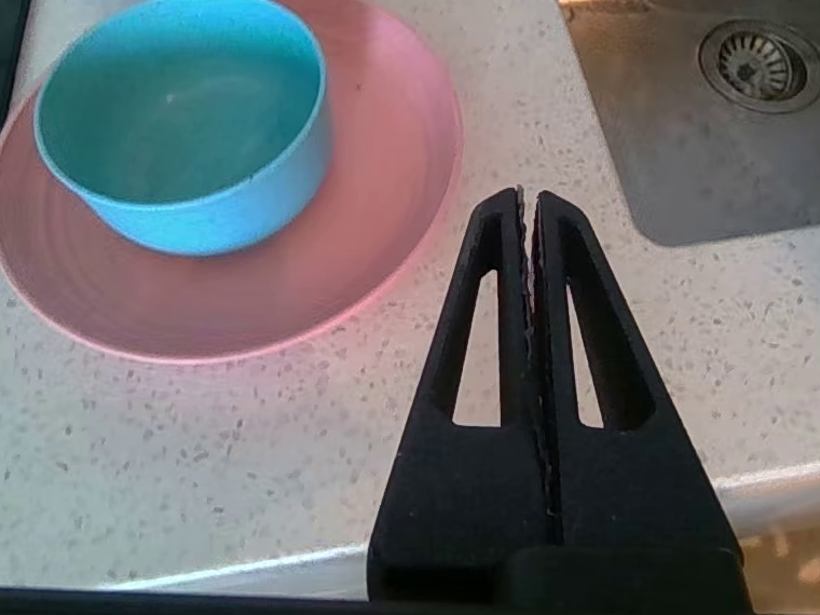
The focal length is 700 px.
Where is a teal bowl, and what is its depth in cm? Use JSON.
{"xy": [187, 119], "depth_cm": 32.9}
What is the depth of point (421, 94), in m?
0.332
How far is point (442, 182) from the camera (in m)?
0.298
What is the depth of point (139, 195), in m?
0.312
